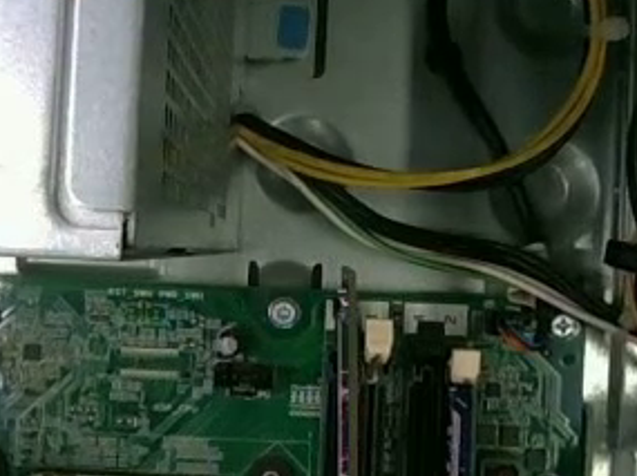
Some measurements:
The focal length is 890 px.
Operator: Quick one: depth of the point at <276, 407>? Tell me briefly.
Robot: It's about 0.230 m away.
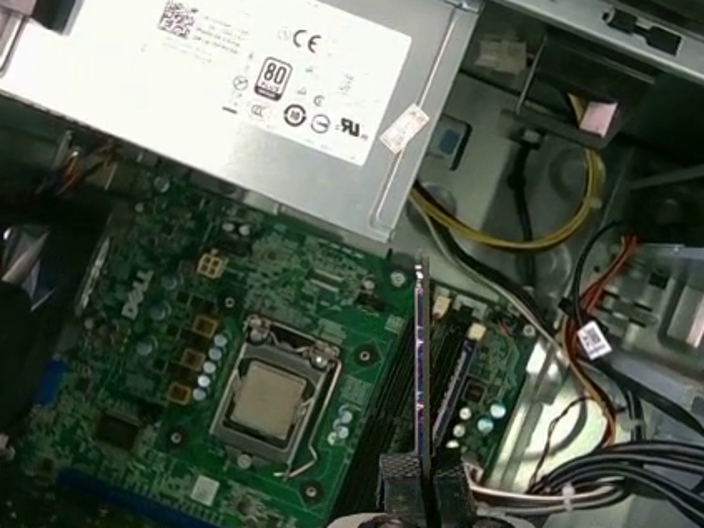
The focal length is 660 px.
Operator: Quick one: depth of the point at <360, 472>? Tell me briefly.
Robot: It's about 0.341 m away.
